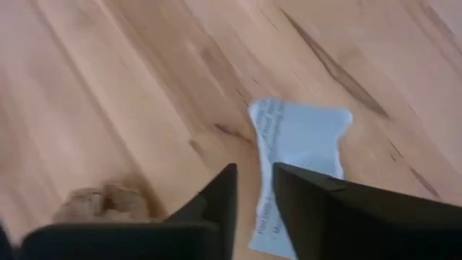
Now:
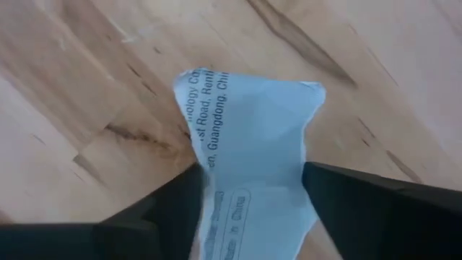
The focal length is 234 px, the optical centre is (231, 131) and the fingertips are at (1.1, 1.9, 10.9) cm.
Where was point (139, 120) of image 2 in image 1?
[236, 123]
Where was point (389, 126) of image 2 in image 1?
[412, 149]
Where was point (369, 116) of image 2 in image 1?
[397, 140]
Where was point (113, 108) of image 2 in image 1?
[222, 113]
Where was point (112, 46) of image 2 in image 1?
[228, 77]
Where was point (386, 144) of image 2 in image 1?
[410, 161]
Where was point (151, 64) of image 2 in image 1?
[250, 90]
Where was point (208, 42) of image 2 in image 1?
[289, 80]
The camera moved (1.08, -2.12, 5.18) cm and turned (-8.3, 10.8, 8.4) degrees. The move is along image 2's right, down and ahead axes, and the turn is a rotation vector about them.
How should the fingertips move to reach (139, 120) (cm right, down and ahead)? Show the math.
Same point in image 1: (236, 123)
Lens distortion: small
Without the rotation = (236, 123) rotated by (8.3, -10.8, -8.4) degrees = (188, 91)
Disparity in x = 188 - 139 = 49 px
Pixels from centre = 188 - 231 = -43 px
Depth = (focal length * move right - pixels from centre * move ahead) / disparity = (234 * 1.08 - (-43) * 5.18) / 49 = (252.72 - (-222.74)) / 49 = 475.46 / 49 = 9.7 cm
Right of the camera = (x - centre x) * depth / focal length = (139 - 231) * 9.7 / 234 = -3.8 cm
Down from the camera = (y - centre y) * depth / focal length = (120 - 131) * 9.7 / 234 = -0.5 cm
From the fingertips = (right, down, depth) - fingertips = (-3.8, -0.5, 9.7) - (1.1, 1.9, 10.9) = (-4.9, -2.4, -1.2) cm
Is that point where the fingertips would close? no
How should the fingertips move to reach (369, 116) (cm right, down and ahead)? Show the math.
Same point in image 1: (397, 140)
Lens distortion: small
Without the rotation = (397, 140) rotated by (8.3, -10.8, -8.4) degrees = (337, 88)
Disparity in x = 337 - 369 = -32 px
Pixels from centre = 337 - 231 = 106 px
Depth = (focal length * move right - pixels from centre * move ahead) / disparity = (234 * 1.08 - 106 * 5.18) / (-32) = (252.72 - 549.08) / (-32) = -296.36 / (-32) = 9.3 cm
Right of the camera = (x - centre x) * depth / focal length = (369 - 231) * 9.3 / 234 = 5.5 cm
Down from the camera = (y - centre y) * depth / focal length = (116 - 131) * 9.3 / 234 = -0.6 cm
From the fingertips = (right, down, depth) - fingertips = (5.5, -0.6, 9.3) - (1.1, 1.9, 10.9) = (4.4, -2.5, -1.6) cm
Is that point where the fingertips would close? no
